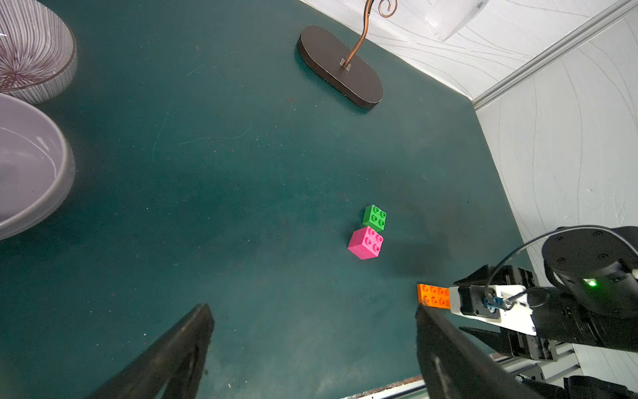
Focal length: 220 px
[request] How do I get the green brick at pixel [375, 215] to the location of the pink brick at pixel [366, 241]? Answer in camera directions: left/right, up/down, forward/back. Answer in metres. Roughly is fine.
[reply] Left by 0.03 m, then down by 0.03 m, then back by 0.05 m
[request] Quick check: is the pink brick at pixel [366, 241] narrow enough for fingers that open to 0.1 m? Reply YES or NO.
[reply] YES
